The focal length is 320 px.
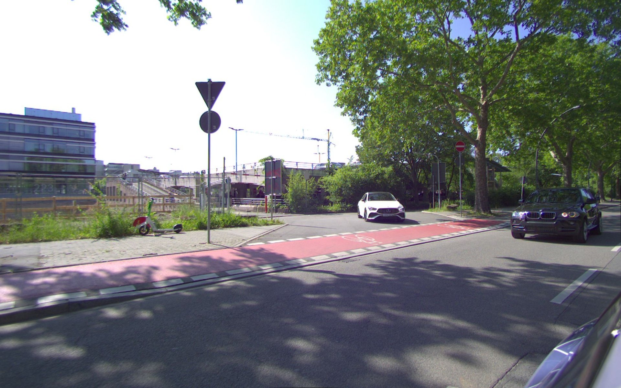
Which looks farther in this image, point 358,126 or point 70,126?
point 70,126

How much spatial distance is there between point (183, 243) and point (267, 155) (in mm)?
20553

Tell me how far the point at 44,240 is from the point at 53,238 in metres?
0.26

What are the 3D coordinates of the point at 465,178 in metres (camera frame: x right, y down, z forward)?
(21.39, -1.46, 43.04)

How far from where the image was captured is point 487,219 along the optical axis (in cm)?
1658

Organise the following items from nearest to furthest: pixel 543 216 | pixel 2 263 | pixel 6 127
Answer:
pixel 2 263
pixel 543 216
pixel 6 127

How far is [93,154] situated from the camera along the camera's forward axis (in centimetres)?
7597

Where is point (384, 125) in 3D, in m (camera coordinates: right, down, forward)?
(6.55, -5.20, 26.81)

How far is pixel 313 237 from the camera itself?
391 inches

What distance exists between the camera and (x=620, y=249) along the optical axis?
8269mm

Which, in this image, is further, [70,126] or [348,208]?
[70,126]

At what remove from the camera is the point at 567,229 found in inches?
377

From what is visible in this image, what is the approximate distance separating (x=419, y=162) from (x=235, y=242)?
31457 mm

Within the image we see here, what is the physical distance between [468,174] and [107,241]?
42.4 metres

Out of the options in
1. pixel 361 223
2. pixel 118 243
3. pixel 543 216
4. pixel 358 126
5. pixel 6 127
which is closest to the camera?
pixel 118 243

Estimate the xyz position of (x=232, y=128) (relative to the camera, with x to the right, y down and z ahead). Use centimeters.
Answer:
(-750, -600, 3234)

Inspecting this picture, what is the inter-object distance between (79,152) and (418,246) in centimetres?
8632

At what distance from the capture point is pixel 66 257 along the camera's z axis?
6.64m

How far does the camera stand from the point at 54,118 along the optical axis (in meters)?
73.8

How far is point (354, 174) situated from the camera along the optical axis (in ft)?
89.2

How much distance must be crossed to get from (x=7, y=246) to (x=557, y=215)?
15.1m

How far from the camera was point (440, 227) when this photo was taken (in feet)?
44.1

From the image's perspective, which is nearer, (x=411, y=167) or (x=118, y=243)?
(x=118, y=243)
